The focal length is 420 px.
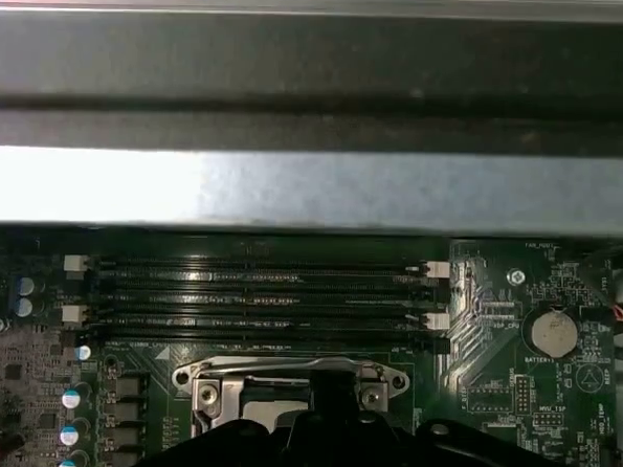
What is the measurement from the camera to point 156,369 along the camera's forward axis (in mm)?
180

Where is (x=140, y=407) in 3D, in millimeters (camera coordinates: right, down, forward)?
(-73, 74, 175)

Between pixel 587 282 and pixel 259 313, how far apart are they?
14.7cm

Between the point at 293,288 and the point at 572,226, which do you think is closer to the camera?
the point at 572,226

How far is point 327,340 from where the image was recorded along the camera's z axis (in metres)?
0.18

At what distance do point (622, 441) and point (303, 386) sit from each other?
15.3cm

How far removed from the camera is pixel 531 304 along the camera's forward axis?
0.18 m

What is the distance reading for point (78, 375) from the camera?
0.18 meters

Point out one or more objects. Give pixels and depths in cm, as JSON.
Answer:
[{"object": "grey case wall", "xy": [308, 191], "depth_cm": 3.6}]

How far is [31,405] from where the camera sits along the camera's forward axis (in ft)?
0.58

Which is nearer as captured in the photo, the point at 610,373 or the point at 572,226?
the point at 572,226

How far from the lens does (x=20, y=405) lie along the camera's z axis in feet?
0.58

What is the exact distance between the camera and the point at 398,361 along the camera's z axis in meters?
0.18

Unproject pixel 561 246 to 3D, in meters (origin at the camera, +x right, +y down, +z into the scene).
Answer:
(0.112, 0.006, 0.186)

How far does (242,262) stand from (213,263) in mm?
13

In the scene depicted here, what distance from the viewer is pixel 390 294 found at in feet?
0.59

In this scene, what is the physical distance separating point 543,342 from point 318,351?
0.315 ft
